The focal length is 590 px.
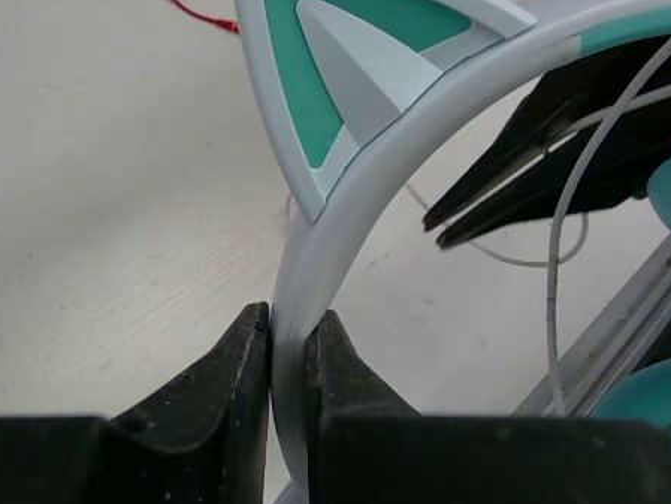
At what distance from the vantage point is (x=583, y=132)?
7.41 inches

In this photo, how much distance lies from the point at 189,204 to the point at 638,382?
0.984ft

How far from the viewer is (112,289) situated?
36.7 cm

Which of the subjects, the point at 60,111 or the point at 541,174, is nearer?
the point at 541,174

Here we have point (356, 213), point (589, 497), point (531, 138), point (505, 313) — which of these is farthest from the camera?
point (505, 313)

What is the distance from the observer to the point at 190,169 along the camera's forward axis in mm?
410

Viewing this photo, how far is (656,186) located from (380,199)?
0.072 meters

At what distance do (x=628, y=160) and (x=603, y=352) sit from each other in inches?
13.85

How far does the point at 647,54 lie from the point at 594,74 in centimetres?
1.5

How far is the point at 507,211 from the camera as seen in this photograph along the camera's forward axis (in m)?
0.205

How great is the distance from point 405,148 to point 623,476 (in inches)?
3.18

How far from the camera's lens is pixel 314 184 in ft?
0.367

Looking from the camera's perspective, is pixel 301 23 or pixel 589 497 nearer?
pixel 589 497

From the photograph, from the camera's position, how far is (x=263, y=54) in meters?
0.103

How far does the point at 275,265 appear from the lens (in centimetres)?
41.3

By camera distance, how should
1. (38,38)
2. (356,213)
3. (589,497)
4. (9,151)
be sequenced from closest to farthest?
1. (589,497)
2. (356,213)
3. (9,151)
4. (38,38)

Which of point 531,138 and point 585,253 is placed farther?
point 585,253

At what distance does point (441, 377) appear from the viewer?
435 millimetres

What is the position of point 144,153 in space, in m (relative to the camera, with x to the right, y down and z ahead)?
(-0.132, -0.068, 0.401)

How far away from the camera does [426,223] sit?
0.723 ft

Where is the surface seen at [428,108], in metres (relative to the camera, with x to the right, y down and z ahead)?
(0.016, -0.025, 0.105)

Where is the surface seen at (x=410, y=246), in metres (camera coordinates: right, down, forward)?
(0.058, -0.005, 0.460)

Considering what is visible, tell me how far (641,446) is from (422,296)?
1.370 feet
